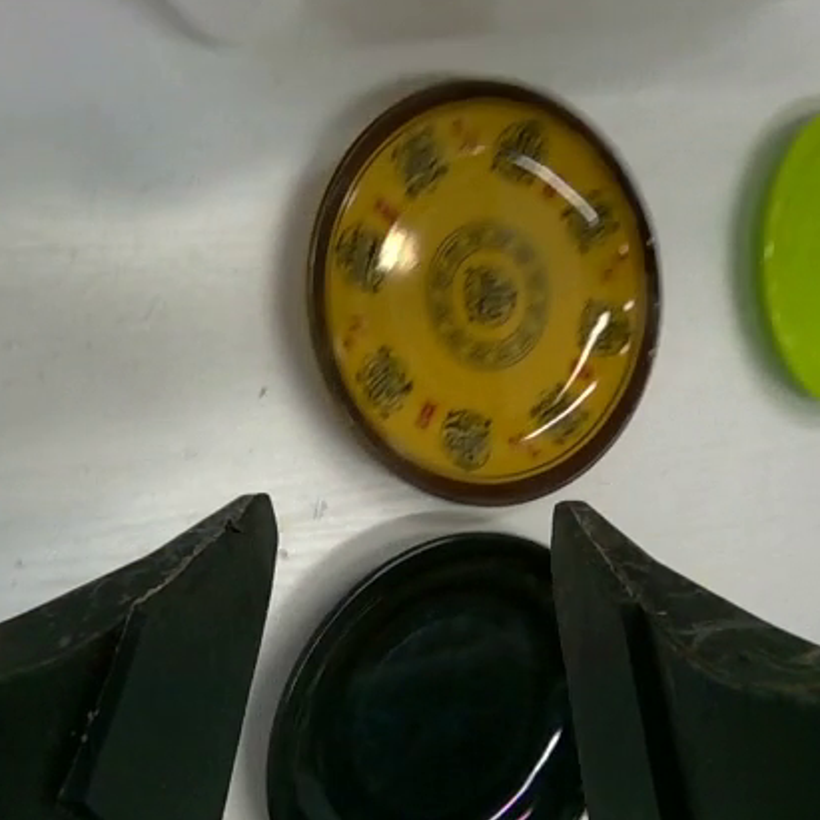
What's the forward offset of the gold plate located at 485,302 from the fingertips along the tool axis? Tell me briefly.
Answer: Still 140 mm.
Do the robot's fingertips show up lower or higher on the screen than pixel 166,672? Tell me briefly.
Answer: In the photo, the robot's fingertips appear higher than pixel 166,672.
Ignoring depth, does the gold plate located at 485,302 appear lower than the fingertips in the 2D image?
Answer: No.
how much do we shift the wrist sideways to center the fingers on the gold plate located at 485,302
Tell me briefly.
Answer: Looks like 22 mm right.
